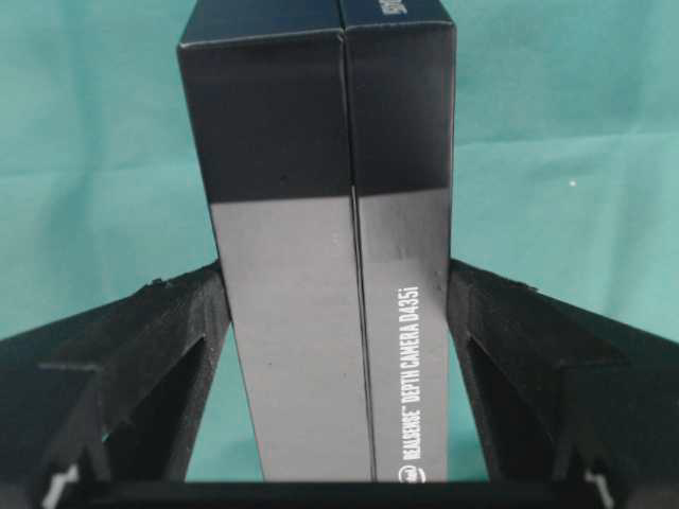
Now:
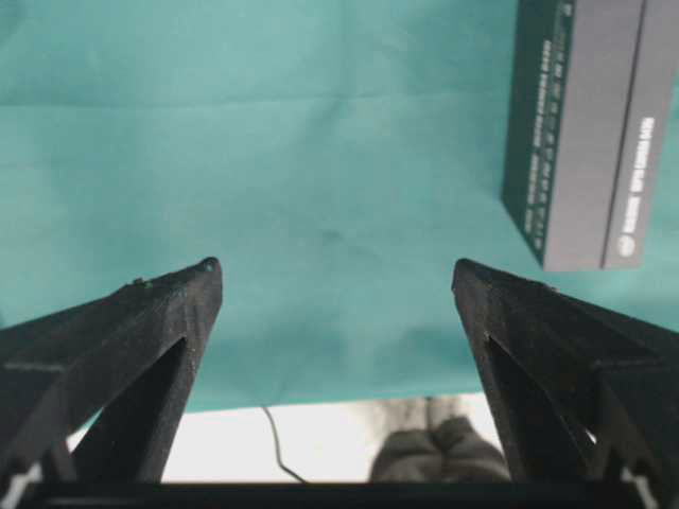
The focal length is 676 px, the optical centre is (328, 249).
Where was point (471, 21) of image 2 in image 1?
hidden
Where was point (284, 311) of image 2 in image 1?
hidden
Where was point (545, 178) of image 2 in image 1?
hidden
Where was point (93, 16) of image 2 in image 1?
out of view
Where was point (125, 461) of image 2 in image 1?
on the gripper
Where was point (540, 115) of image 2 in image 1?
hidden
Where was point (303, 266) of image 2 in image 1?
hidden
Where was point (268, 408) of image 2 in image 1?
out of view
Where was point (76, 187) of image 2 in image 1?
out of view
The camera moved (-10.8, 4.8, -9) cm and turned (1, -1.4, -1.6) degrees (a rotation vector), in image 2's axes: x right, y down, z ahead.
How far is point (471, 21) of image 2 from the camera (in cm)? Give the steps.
In image 1: hidden, so can't triangulate
Depth by eye: about 37.8 cm
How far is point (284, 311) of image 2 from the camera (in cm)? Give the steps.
In image 1: hidden, so can't triangulate
Depth by eye: about 45.6 cm
